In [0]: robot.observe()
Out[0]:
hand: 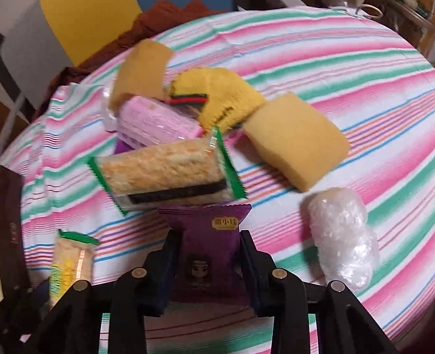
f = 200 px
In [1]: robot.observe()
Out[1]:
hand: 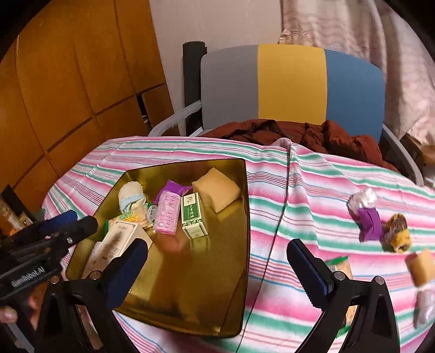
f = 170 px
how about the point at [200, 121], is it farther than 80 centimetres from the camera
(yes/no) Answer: Yes.
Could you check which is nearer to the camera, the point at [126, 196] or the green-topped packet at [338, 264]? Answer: The green-topped packet at [338, 264].
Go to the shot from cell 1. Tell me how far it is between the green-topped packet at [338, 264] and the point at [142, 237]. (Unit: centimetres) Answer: Around 28.5 centimetres.
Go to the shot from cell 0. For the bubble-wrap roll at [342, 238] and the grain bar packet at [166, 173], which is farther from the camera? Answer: The grain bar packet.
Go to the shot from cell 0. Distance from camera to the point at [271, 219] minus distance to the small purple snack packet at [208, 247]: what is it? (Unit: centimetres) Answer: Around 4.7 centimetres.
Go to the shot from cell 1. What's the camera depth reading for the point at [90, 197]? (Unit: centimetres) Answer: Around 39.4 centimetres.
